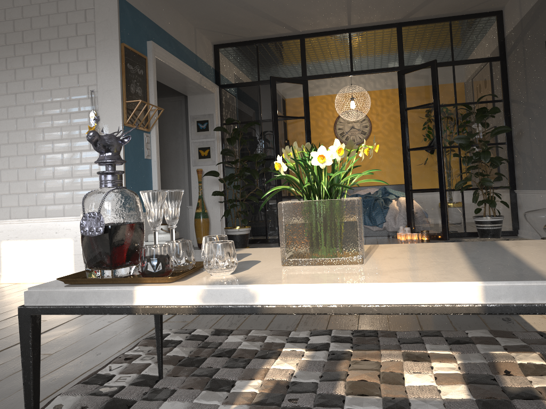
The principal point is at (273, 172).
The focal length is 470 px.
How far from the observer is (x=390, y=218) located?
22.4 ft

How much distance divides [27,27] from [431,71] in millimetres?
4653

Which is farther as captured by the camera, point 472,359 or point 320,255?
point 472,359

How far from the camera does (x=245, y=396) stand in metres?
1.60

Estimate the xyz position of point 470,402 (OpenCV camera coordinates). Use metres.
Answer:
(0.62, 0.72, 1.48)

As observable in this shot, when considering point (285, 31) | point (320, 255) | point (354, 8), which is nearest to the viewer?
point (320, 255)

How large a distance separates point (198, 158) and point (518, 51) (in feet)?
14.5

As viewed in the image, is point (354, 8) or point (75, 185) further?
point (354, 8)

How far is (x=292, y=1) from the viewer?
5.66 metres

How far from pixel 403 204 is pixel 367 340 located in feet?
16.5

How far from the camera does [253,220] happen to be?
6.88m

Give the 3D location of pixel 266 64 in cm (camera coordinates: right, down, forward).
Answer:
(-10, -159, 692)

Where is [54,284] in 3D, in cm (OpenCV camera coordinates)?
(-54, 28, 117)

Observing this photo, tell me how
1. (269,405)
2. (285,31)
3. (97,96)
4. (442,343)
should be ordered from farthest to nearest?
(285,31), (97,96), (442,343), (269,405)

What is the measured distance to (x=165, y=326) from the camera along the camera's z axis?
2628mm

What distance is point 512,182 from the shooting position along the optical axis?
6.18 m

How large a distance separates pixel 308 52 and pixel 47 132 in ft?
12.5

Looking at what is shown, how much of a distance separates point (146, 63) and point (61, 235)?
1879 millimetres

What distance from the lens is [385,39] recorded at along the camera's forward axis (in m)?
6.59

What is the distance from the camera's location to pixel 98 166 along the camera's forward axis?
430 centimetres

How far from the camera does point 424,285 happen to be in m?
0.96

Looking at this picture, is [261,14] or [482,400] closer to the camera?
[482,400]

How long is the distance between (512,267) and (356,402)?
74 cm
